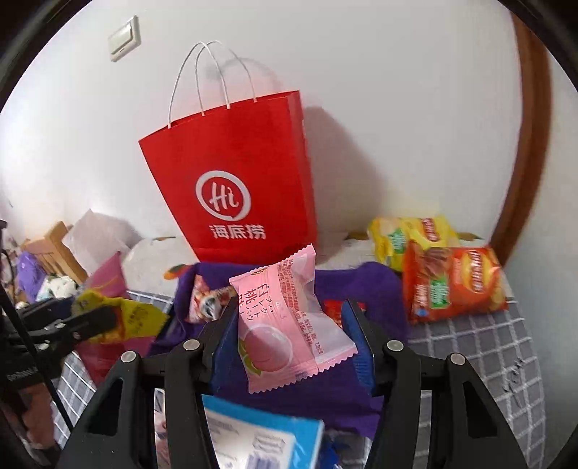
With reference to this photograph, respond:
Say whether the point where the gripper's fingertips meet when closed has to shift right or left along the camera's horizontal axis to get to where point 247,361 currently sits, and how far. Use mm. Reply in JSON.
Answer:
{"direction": "left", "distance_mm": 22}

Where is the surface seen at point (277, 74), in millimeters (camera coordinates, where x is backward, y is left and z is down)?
(-271, 24, -266)

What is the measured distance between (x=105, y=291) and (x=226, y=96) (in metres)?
0.34

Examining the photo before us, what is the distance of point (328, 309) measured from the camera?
296 mm

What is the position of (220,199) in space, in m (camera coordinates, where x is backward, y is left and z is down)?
(-0.296, 0.101, -0.065)

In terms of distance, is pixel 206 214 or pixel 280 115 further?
pixel 206 214

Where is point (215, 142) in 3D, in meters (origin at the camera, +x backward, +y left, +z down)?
(-0.238, 0.095, -0.126)

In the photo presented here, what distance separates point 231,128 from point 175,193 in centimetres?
14.2

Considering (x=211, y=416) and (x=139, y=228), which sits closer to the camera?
(x=211, y=416)

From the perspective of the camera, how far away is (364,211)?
0.42 meters

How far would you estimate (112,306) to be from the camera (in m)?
0.12

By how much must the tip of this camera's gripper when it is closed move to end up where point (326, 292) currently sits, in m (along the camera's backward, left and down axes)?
(-0.189, -0.048, 0.033)

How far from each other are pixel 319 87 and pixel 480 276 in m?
0.38

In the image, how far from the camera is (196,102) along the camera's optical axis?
0.999ft

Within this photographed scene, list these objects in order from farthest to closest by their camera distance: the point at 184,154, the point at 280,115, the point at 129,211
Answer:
the point at 129,211, the point at 184,154, the point at 280,115

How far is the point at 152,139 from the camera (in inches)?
9.34

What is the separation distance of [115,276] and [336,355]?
17.7 centimetres

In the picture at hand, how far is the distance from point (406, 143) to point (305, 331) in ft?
1.20

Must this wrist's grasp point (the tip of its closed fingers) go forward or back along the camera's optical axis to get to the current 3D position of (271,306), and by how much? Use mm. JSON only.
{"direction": "back", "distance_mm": 30}

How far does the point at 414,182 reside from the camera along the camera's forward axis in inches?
14.37

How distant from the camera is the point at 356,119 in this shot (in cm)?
30.9

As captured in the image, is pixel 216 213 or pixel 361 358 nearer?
pixel 361 358

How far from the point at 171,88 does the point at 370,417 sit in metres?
0.56

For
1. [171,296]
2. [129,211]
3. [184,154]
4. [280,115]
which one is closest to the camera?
[280,115]

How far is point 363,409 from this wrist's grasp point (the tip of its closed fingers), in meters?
0.17

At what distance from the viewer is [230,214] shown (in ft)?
1.03

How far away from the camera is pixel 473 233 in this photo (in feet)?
1.36
